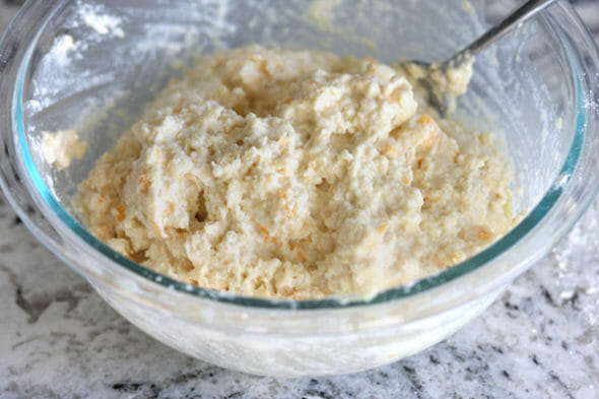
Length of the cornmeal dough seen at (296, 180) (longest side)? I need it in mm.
165 millimeters

